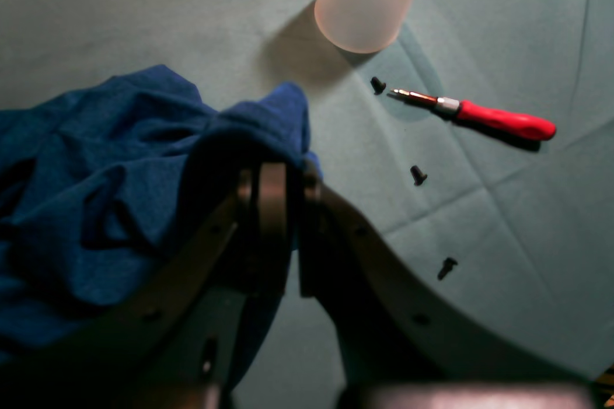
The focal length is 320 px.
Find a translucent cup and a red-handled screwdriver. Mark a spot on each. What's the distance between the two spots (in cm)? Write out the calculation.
Translucent cup: pixel (360, 14), depth: about 25.6 cm
Red-handled screwdriver: pixel (526, 126), depth: about 27.8 cm
Gap in the image plane: about 17.3 cm
Depth gap = 27.8 - 25.6 = 2.2 cm
Distance = sqrt(gap in the image plane^2 + depth gap^2) = sqrt(17.3^2 + 2.2^2) = 17.4 cm
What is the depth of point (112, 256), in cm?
20.7
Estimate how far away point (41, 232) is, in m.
0.19
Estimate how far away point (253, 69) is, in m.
0.28
